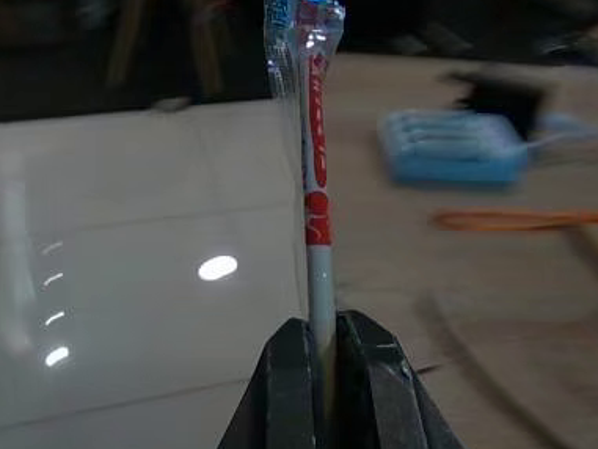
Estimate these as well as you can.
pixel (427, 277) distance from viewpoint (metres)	0.32
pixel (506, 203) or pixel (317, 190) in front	pixel (317, 190)
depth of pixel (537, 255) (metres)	0.34
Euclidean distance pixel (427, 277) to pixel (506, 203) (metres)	0.09
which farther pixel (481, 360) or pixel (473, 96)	pixel (473, 96)
